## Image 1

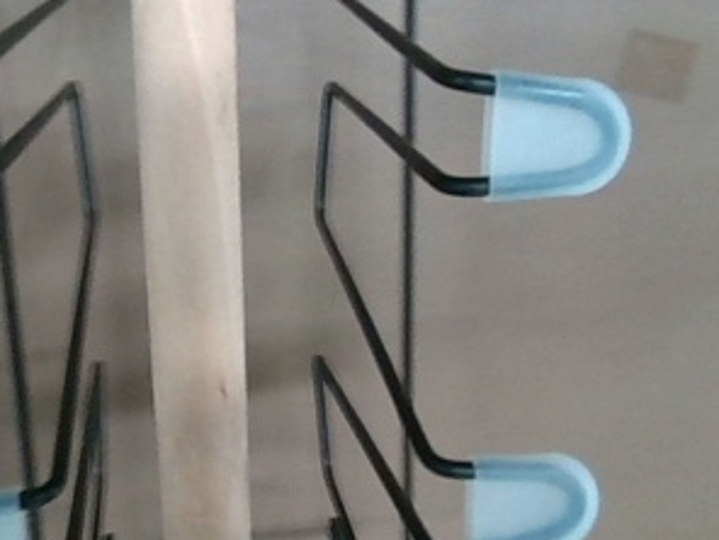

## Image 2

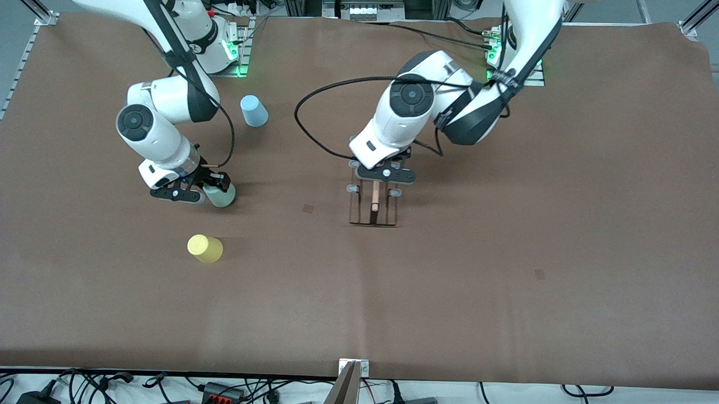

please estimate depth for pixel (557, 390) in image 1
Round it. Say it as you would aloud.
Forty centimetres
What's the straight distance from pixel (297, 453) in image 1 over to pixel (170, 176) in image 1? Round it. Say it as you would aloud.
Twenty-six centimetres
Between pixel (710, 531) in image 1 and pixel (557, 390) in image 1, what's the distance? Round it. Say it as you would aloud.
Eleven centimetres
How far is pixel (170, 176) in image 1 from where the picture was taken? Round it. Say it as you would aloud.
Thirteen centimetres
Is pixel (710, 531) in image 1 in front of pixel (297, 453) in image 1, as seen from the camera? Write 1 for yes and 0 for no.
0
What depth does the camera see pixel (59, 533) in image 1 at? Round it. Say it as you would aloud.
Thirty-five centimetres
